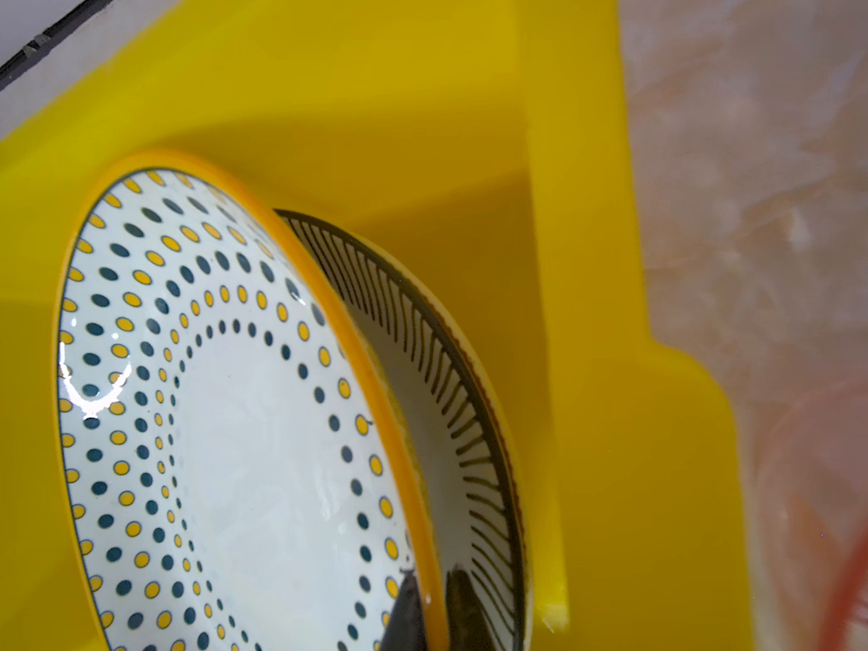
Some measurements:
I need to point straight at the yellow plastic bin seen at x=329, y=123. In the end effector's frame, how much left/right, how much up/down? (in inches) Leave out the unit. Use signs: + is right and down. (-1.1, -3.5)
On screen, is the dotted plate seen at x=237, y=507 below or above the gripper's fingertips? above
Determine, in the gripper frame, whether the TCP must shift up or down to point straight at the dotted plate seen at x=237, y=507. down
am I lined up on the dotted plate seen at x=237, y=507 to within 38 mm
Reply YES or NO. NO
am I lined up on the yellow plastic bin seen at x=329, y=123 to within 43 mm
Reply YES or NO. NO
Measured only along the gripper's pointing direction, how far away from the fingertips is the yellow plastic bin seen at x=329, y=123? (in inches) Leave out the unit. 2.8
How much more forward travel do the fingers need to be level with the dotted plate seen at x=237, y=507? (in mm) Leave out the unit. 61
